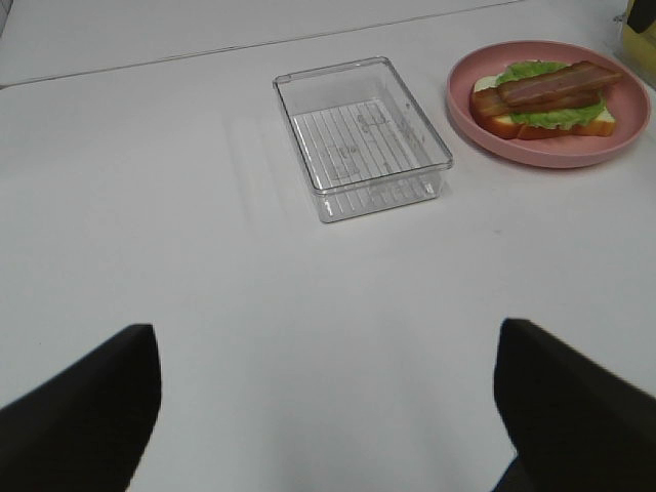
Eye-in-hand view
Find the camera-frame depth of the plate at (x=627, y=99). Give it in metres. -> 0.557 m
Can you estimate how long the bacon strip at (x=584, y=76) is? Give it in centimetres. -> 12.2 cm
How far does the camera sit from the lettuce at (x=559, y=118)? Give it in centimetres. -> 52.7 cm
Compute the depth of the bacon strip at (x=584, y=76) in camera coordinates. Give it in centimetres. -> 54.5 cm
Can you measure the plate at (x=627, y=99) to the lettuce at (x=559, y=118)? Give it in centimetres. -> 9.6 cm
